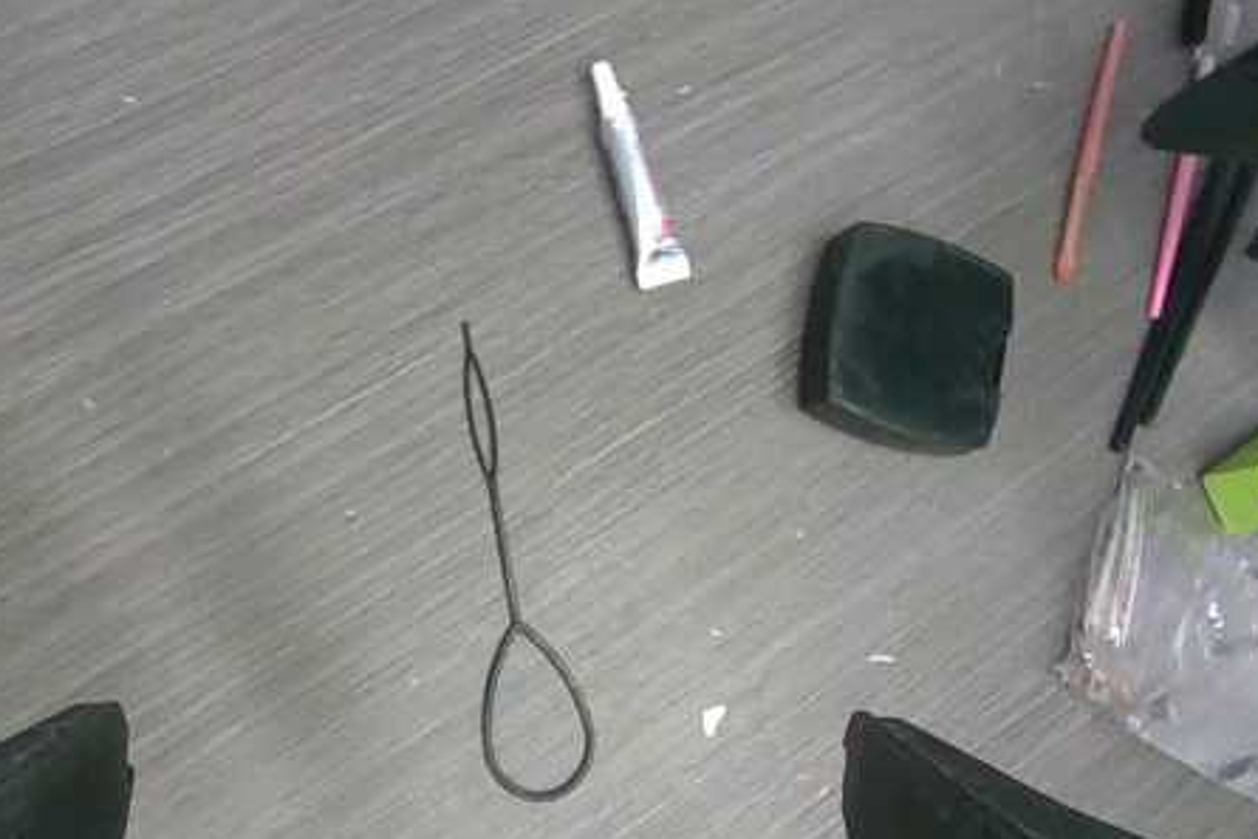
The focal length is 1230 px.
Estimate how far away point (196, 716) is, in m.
0.342
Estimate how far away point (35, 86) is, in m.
0.338
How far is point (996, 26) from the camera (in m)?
0.435
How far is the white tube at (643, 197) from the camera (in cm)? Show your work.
Actual size ≈ 7.3 cm
Edges: (612, 67), (665, 284)
Apparent size = √((665 − 612)² + (284 − 67)²) = 223 px
Depth = focal length × actual size ÷ apparent size = 1230 × 7.3 ÷ 223 = 40.3 cm
